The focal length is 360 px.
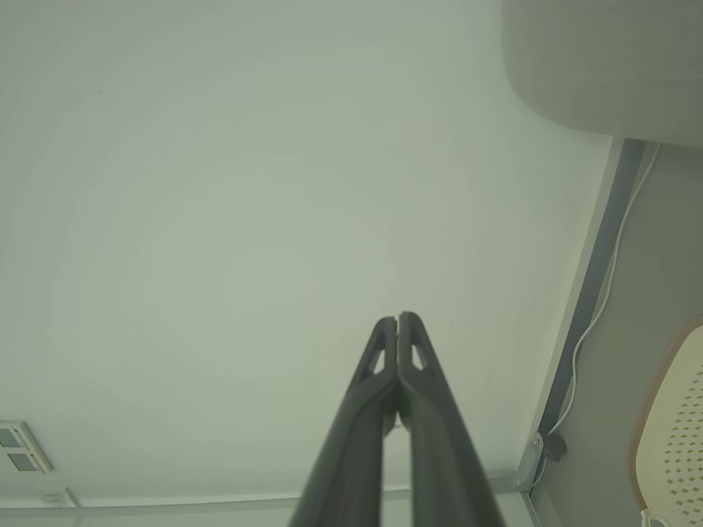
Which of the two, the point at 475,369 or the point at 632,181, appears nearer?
the point at 632,181

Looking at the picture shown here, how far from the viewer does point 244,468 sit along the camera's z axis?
3.024 ft

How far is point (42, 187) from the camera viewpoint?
0.64 m

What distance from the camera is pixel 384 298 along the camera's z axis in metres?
0.74

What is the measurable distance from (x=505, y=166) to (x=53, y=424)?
112.9cm

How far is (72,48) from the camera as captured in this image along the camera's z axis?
55.9 centimetres

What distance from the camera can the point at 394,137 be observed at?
61.5 cm

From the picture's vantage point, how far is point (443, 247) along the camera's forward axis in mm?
693

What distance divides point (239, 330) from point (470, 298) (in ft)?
1.61

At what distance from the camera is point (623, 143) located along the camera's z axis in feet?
1.99

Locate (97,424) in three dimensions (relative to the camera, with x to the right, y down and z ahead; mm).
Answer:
(-589, 375, 851)

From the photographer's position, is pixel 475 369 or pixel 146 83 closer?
pixel 146 83

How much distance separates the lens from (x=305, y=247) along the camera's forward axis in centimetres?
68.9

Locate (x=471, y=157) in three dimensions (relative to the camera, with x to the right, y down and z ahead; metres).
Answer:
(0.211, -0.189, 0.626)

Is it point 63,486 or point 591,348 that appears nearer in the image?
point 591,348

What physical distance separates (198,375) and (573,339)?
85.6 centimetres

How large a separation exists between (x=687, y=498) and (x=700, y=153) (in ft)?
1.64

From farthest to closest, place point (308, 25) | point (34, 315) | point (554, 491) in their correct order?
point (554, 491) → point (34, 315) → point (308, 25)

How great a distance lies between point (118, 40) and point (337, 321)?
0.57 m

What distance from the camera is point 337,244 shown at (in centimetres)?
68.9

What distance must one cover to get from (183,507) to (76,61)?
1.04m

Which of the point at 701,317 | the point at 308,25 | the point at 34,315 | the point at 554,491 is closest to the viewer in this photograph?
the point at 701,317

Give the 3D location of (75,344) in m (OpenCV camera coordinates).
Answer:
(-0.557, 0.164, 0.760)
